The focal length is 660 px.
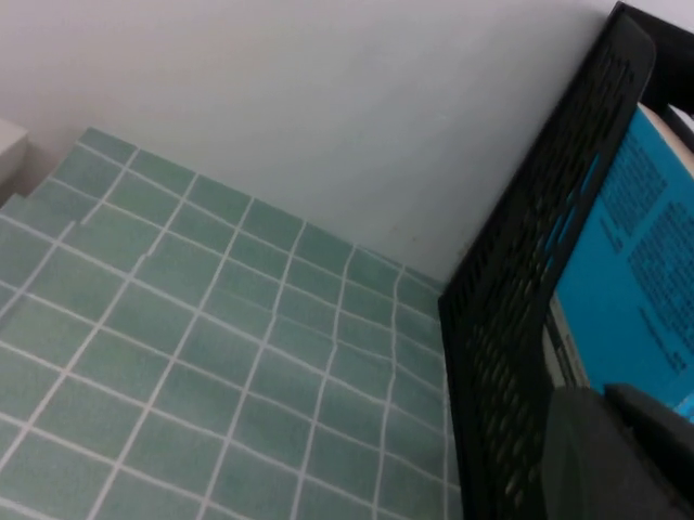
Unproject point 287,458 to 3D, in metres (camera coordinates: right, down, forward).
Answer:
(-0.039, 0.117, 0.406)

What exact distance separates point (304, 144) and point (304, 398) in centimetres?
22.6

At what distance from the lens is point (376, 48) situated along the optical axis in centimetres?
51.1

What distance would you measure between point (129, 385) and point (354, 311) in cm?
20.3

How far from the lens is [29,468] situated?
1.091ft

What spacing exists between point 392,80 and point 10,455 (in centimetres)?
37.0

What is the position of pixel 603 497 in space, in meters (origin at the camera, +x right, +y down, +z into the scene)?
(0.030, 0.028, 0.080)

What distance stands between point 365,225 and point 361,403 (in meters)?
0.191

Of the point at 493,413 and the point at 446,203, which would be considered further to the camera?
the point at 446,203

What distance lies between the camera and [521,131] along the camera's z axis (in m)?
0.534

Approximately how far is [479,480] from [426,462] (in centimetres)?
3.9

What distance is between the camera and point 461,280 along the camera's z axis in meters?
0.576

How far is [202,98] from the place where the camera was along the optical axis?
1.798 feet

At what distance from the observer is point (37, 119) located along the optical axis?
0.572 m

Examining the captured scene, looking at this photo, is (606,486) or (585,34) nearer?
(606,486)

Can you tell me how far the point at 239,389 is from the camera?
42.9cm

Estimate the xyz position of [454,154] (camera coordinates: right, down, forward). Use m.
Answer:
(0.086, -0.095, 0.552)

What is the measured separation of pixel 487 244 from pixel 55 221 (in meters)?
0.330

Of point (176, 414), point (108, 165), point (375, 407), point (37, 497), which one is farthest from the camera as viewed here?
point (108, 165)

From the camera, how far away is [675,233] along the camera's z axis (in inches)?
12.84

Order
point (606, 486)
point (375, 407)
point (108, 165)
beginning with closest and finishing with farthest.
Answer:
1. point (606, 486)
2. point (375, 407)
3. point (108, 165)

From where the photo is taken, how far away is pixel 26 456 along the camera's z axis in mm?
337

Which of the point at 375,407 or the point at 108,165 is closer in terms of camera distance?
the point at 375,407
